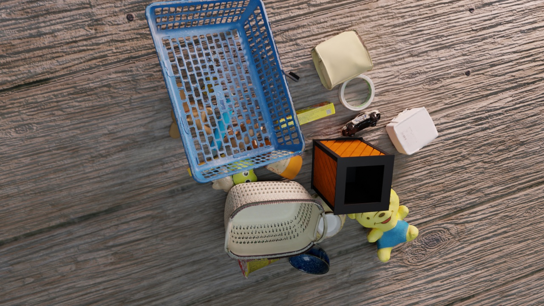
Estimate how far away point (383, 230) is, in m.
1.053
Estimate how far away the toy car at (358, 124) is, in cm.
101.9
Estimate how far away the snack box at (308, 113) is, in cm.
98.2
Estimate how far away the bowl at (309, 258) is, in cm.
108.1
